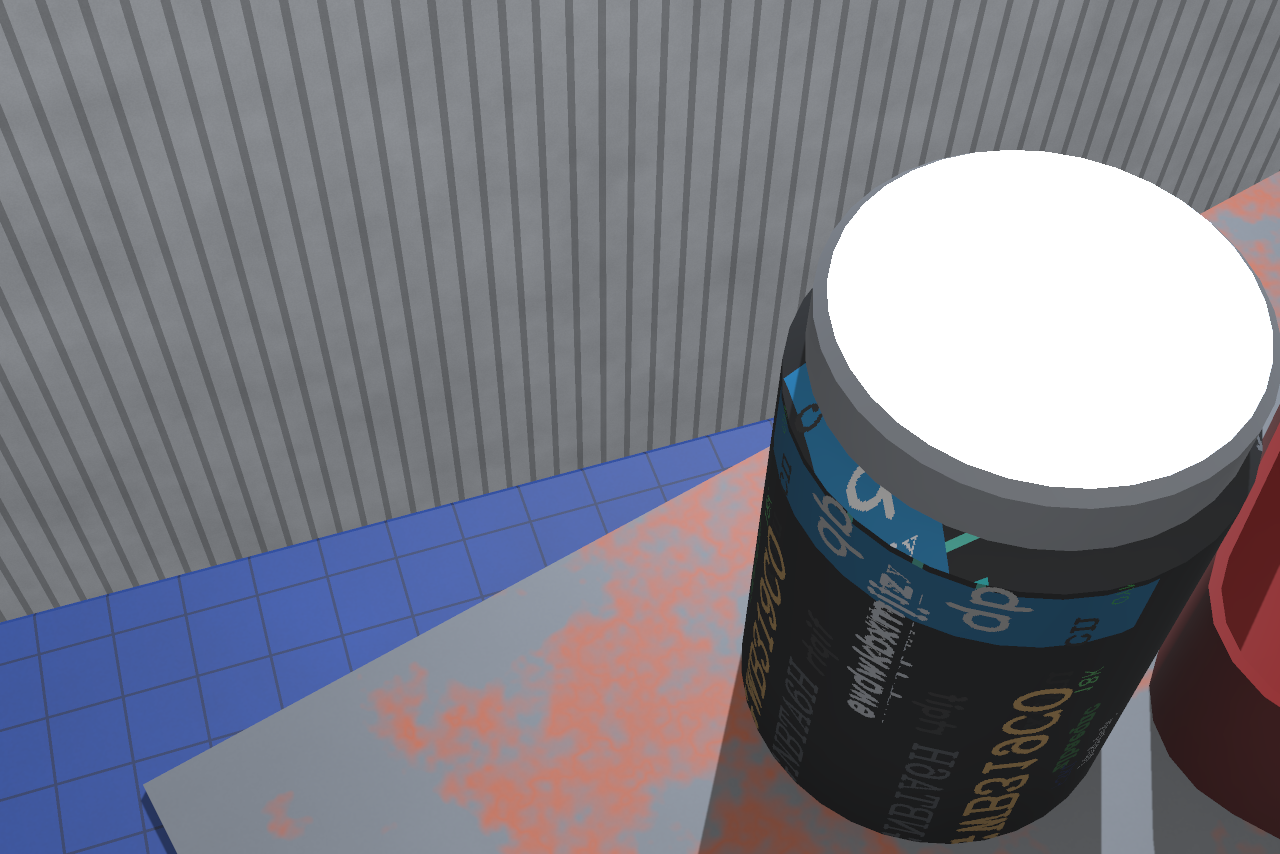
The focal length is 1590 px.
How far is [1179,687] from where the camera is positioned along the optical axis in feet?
1.04

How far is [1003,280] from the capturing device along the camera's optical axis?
0.24 meters

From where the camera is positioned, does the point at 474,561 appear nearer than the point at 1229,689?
No

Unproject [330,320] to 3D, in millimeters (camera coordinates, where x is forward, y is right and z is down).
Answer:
(838, -163, -56)

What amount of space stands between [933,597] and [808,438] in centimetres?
3.1

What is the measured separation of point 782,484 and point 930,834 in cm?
8.8

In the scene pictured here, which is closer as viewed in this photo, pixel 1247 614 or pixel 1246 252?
pixel 1247 614

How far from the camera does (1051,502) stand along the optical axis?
0.22 meters

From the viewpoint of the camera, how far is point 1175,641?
1.052ft

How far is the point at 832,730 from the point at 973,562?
0.224 ft

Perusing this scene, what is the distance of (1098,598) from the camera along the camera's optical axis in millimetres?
234

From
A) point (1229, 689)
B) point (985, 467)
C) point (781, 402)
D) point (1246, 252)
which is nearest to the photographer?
point (985, 467)

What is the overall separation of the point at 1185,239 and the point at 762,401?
786 mm

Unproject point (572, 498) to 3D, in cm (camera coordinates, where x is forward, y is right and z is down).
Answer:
(36.5, -1.6, 1.6)

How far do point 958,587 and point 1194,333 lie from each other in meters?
0.05

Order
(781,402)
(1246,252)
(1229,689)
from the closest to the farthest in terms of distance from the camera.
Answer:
(781,402)
(1229,689)
(1246,252)

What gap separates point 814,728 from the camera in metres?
0.29

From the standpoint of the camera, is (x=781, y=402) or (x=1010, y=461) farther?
(x=781, y=402)

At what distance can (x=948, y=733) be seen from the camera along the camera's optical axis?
0.27 m

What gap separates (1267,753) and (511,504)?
6.57 inches

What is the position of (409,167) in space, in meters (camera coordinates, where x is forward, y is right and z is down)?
(0.772, -0.112, -0.126)

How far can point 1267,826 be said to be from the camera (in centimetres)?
31.6

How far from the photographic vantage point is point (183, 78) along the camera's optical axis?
68.8 centimetres
